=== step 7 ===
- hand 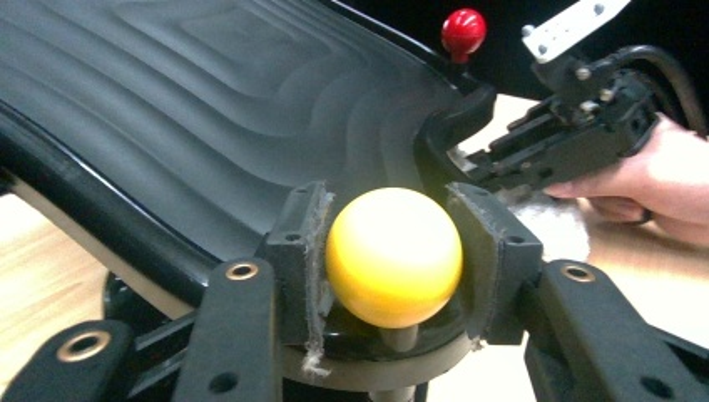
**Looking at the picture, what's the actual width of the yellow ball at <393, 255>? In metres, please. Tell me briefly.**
The yellow ball at <393, 255> measures 0.034 metres across.

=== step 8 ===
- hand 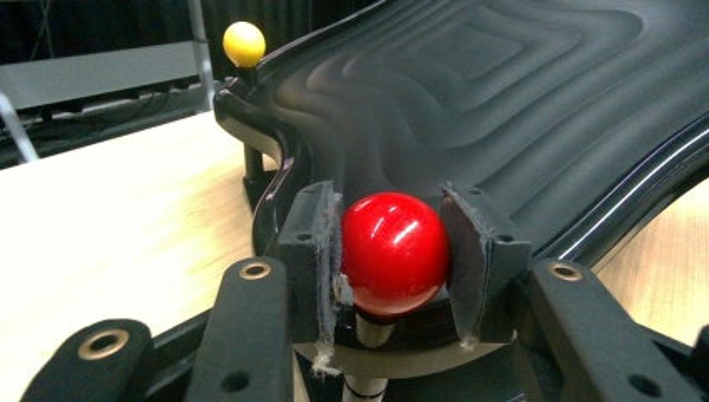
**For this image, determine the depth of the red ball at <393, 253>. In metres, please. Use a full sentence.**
The distance from the camera to the red ball at <393, 253> is 0.089 metres.

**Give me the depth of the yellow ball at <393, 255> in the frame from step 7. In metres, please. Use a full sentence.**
Along the camera's viewing axis, the yellow ball at <393, 255> in the frame from step 7 is 0.082 metres out.

